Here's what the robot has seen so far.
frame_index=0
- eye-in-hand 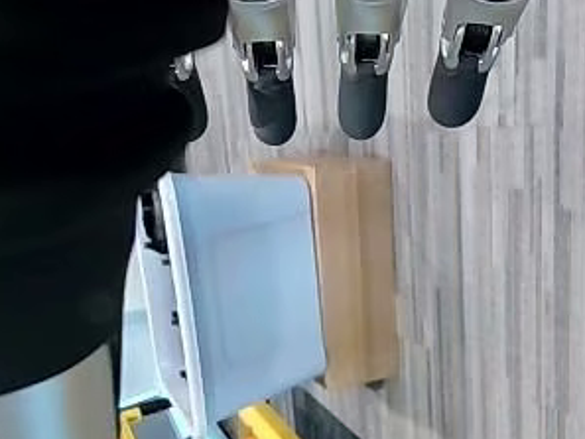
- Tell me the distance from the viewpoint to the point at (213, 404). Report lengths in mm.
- 847 mm
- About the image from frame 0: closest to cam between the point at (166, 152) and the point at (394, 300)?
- the point at (166, 152)
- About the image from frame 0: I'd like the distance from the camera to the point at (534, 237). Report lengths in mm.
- 691 mm
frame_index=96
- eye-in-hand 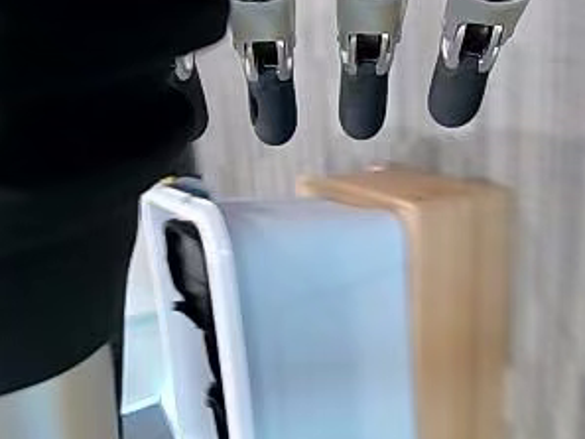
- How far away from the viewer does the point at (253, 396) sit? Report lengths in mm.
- 565 mm
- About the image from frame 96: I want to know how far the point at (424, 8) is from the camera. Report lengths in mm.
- 713 mm
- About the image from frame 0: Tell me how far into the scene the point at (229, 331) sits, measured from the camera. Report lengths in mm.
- 857 mm
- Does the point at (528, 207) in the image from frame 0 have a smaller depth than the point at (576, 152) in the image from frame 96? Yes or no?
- no
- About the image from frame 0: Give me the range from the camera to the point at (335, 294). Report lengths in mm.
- 930 mm
